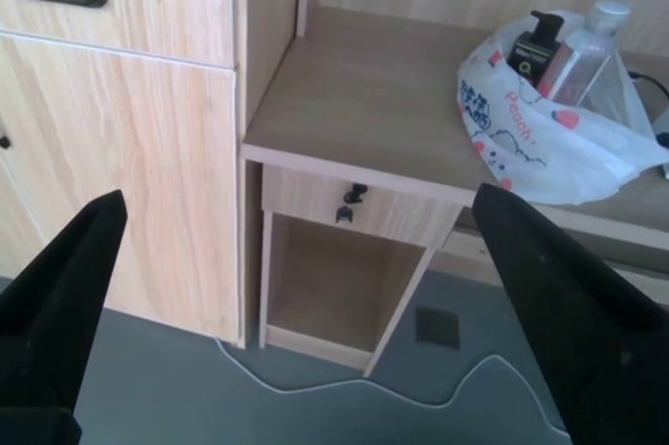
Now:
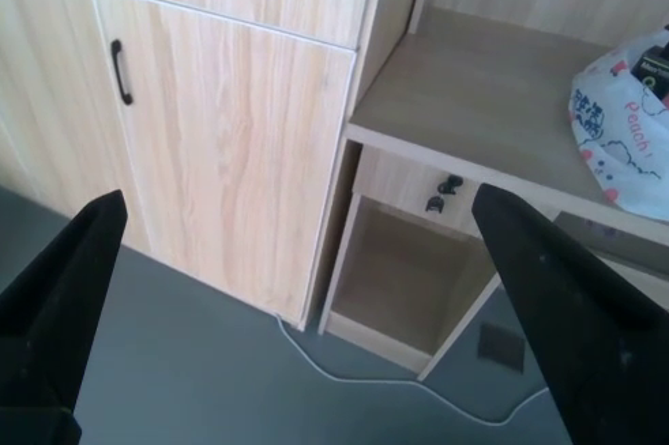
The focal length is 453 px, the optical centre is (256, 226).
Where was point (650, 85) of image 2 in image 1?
[526, 70]
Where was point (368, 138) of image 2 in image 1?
[266, 156]
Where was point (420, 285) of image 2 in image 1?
[352, 282]
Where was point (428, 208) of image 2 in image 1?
[338, 219]
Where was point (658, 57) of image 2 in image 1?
[529, 43]
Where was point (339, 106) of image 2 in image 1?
[230, 128]
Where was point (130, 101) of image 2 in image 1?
[7, 144]
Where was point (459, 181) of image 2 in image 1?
[364, 189]
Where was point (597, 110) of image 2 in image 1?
[482, 101]
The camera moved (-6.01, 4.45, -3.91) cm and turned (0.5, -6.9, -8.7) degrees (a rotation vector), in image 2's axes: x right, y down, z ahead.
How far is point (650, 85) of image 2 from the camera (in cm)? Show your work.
In image 1: (526, 70)
Lens distortion: small
Without the rotation = (526, 70) rotated by (-0.5, 6.9, 8.7) degrees = (628, 111)
Parallax in y = 111 - 85 = 26 px
Pixels from centre = 111 - 226 = -115 px
Depth = (focal length * move down - pixels from centre * move ahead) / parallax = (453 * 4.45 - (-115) * (-3.91)) / 26 = (2015.85 - 449.65) / 26 = 1566.2 / 26 = 60.2 cm
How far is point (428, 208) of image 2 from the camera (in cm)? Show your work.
In image 1: (338, 219)
Lens distortion: small
Without the rotation = (338, 219) rotated by (-0.5, 6.9, 8.7) degrees = (395, 240)
Parallax in x = 395 - 428 = -33 px
Pixels from centre = 395 - 256 = 139 px
Depth = (focal length * move right - pixels from centre * move ahead) / parallax = (453 * (-6.01) - 139 * (-3.91)) / (-33) = (-2722.53 - (-543.49)) / (-33) = -2179.04 / (-33) = 66.0 cm
